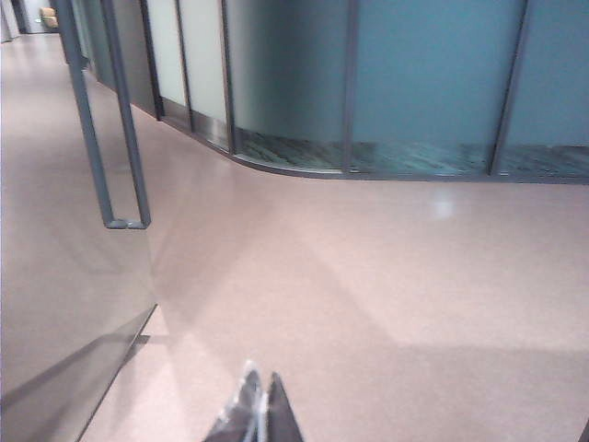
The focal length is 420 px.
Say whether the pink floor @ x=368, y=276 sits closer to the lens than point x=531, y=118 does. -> Yes.
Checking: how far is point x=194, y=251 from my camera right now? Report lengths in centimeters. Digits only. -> 184
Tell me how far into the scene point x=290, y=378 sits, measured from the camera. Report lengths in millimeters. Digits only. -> 1209
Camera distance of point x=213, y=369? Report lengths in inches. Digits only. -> 49
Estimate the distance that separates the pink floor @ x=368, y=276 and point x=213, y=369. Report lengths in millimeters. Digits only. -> 726
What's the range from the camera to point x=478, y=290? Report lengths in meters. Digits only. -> 1.60
